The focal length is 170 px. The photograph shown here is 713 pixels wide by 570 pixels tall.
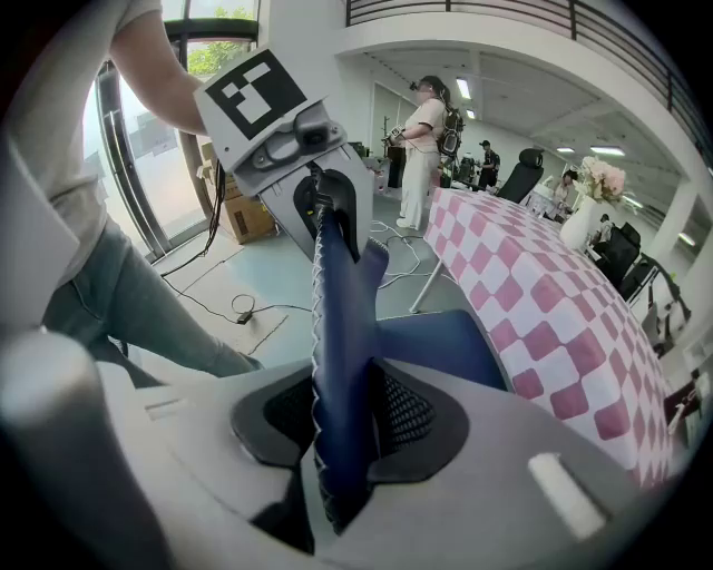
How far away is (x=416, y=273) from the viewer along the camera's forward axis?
1.361 meters

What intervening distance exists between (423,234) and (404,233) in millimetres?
250

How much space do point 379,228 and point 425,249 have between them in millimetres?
597

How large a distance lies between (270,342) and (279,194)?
0.940 metres

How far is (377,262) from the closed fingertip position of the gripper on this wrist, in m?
0.134

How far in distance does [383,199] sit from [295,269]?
2.234 m

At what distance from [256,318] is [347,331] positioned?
3.508 ft

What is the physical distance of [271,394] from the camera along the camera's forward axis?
0.176 ft

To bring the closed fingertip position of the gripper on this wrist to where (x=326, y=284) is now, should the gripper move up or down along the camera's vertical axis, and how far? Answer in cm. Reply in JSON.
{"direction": "up", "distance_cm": 4.9}

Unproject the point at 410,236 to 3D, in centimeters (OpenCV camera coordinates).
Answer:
(63.4, -47.3, 182.5)

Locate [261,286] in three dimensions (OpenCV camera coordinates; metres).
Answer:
(-0.691, 0.063, 1.149)

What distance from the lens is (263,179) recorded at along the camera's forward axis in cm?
11.8

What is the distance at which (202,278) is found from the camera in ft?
3.804

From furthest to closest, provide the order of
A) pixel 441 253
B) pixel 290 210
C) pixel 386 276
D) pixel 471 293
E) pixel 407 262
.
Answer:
pixel 407 262 → pixel 386 276 → pixel 441 253 → pixel 471 293 → pixel 290 210

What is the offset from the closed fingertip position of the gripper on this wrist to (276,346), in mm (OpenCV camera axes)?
(-420, 325, 731)

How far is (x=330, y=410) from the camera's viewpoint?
6.5cm

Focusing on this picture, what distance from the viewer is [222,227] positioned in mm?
1714

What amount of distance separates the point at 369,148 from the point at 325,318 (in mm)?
4158

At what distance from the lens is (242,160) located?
98mm

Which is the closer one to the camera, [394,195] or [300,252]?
[300,252]

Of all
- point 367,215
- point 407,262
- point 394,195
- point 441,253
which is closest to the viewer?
point 367,215

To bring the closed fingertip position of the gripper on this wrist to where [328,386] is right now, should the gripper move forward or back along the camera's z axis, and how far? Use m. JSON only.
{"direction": "back", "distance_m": 0.034}

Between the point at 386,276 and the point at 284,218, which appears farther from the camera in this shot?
the point at 386,276

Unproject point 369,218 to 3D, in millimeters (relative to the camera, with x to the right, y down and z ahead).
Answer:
(14, -59, 160)

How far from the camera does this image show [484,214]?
415 millimetres

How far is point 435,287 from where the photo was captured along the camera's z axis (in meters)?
1.206

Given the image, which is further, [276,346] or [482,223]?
[276,346]
